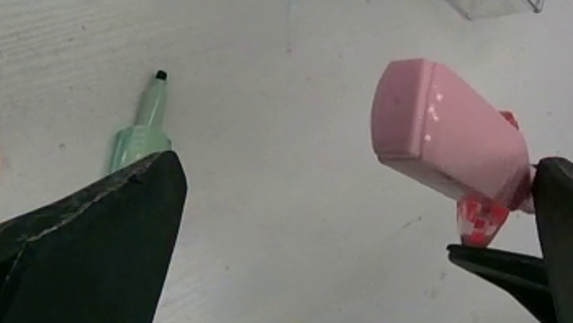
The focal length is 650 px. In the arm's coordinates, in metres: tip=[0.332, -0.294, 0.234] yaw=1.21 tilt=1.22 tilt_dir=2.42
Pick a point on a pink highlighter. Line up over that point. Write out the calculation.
Pink highlighter: pixel (441, 135)
Spot straight below the gripper: (57, 192)
Error right in the picture ≈ -0.009 m (measured parallel to the ground, though from here the point appears right of the landing spot)
Error up in the picture ≈ 0.004 m
Picture right, in the arm's axes = (cos(yaw), sin(yaw)) = (cos(1.21), sin(1.21)) = (0.353, 0.936)
Picture up, in the arm's axes = (-sin(yaw), cos(yaw)) = (-0.936, 0.353)
Move = error right · picture right + error up · picture up = -0.009 · (0.353, 0.936) + 0.004 · (-0.936, 0.353) = (-0.007, -0.007) m
Target = tip + move = (0.332, -0.294) + (-0.007, -0.007) = (0.325, -0.301) m
Length of the move = √((-0.007)² + (-0.007)²) = 0.010 m
Already lined up (within 0.02 m)? 0.010 < 0.02, so yes
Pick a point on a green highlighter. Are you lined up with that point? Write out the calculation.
Green highlighter: pixel (146, 138)
Spot straight below the gripper: (57, 192)
Error right in the picture ≈ 0.036 m
Error up in the picture ≈ 0.027 m
Picture right, in the arm's axes = (cos(yaw), sin(yaw)) = (cos(1.21), sin(1.21)) = (0.353, 0.936)
Picture up, in the arm's axes = (-sin(yaw), cos(yaw)) = (-0.936, 0.353)
Move = error right · picture right + error up · picture up = 0.036 · (0.353, 0.936) + 0.027 · (-0.936, 0.353) = (-0.013, 0.043) m
Target = tip + move = (0.332, -0.294) + (-0.013, 0.043) = (0.319, -0.251) m
Length of the move = √((-0.013)² + 0.043²) = 0.045 m
Lined up (within 0.02 m)? 0.045 ≥ 0.02, so no
